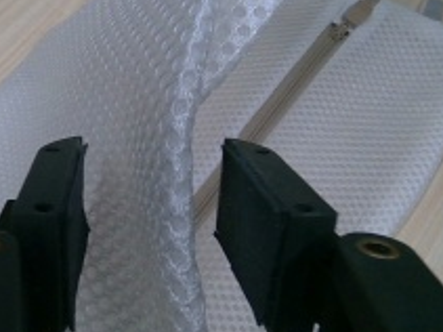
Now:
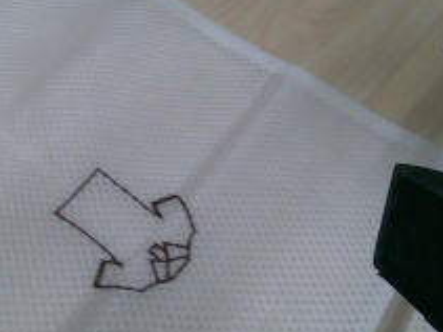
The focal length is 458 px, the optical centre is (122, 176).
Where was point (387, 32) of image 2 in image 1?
out of view
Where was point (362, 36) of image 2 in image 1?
out of view
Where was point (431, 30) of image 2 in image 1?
out of view
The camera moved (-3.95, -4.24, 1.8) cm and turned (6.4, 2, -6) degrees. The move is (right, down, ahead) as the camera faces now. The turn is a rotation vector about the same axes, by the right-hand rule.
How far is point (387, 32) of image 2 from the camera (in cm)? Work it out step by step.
Match in image 1: out of view, so can't triangulate
Depth by eye ≈ 31.1 cm
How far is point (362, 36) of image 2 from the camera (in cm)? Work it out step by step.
Match in image 1: out of view, so can't triangulate
Depth by eye ≈ 30.7 cm
